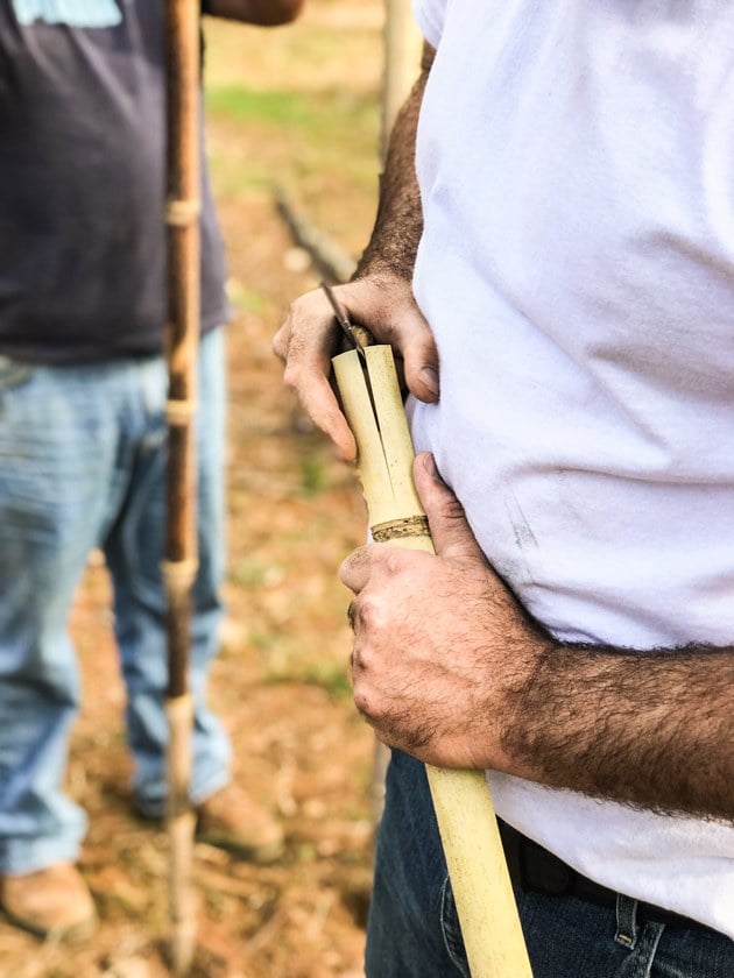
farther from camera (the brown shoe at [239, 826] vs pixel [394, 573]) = the brown shoe at [239, 826]
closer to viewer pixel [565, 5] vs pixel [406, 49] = pixel [565, 5]
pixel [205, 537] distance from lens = 3.2 m
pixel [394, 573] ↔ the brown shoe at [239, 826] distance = 1.8 m
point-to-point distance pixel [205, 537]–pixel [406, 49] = 0.9 m
